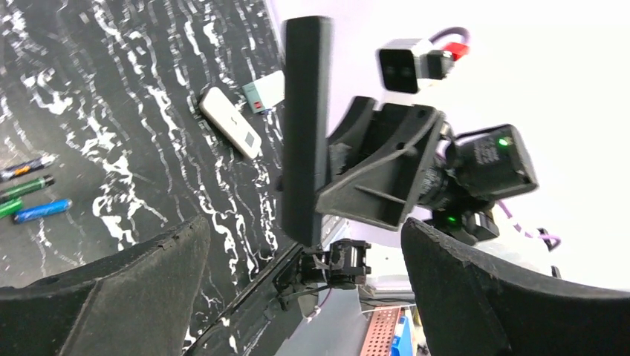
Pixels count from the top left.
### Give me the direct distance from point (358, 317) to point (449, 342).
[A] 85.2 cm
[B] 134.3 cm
[A]

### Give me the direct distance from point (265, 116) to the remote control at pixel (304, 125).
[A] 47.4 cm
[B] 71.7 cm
[A]

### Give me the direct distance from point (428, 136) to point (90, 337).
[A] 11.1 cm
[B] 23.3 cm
[B]

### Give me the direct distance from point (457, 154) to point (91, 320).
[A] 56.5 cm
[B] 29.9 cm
[B]

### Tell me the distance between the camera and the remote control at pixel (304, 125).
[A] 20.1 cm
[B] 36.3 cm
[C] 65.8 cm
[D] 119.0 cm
[A]

